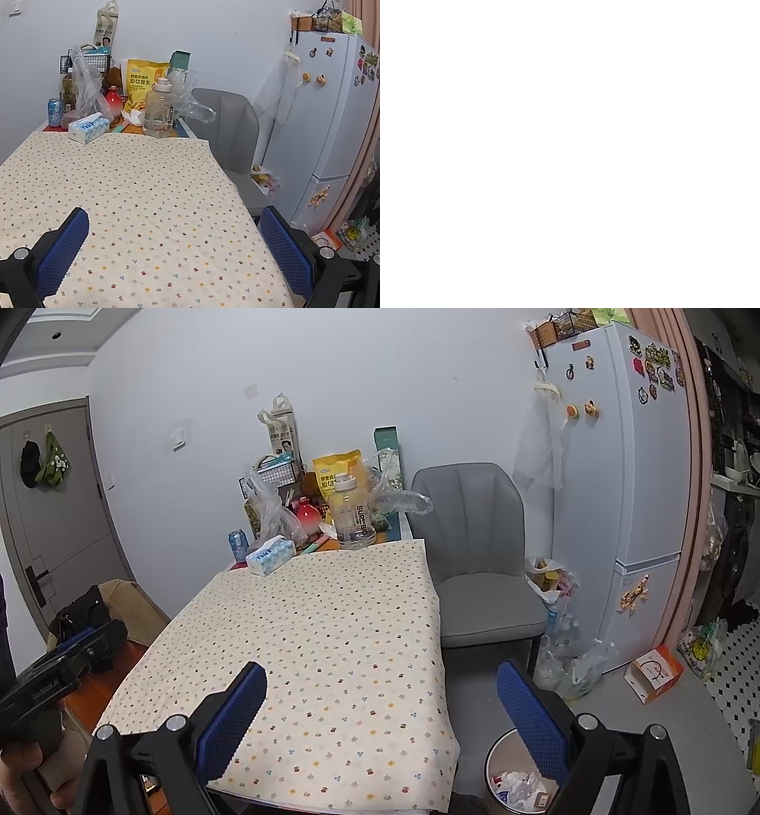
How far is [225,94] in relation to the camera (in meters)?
1.30

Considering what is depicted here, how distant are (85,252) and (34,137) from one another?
0.56 metres

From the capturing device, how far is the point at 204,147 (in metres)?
0.83

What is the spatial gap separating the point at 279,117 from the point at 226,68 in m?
0.49

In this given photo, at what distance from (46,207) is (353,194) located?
174.7cm

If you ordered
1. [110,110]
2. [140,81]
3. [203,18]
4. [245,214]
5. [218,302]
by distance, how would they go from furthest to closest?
[203,18], [140,81], [110,110], [245,214], [218,302]

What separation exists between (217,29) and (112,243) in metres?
1.24

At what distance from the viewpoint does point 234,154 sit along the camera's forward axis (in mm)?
1317

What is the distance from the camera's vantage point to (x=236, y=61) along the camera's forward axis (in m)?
1.24

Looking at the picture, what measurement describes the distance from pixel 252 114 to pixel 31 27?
1446 mm

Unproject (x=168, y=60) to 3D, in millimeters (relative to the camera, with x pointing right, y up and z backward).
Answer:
(-119, 535, -1146)

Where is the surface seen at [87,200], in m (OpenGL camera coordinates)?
(-0.229, -0.106, -0.439)

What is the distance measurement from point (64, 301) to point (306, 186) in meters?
1.33

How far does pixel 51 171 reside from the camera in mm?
496

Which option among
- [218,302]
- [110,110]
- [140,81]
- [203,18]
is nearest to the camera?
[218,302]

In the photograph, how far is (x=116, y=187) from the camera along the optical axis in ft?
1.65

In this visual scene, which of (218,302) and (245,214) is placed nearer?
(218,302)

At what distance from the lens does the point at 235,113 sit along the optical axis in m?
1.27

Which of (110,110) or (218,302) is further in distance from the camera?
(110,110)

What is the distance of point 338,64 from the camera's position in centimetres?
91.1

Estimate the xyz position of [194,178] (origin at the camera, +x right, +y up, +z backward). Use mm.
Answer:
(12, -70, -608)

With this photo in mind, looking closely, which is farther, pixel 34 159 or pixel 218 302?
pixel 34 159

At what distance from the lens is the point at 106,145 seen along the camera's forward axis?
2.281 feet
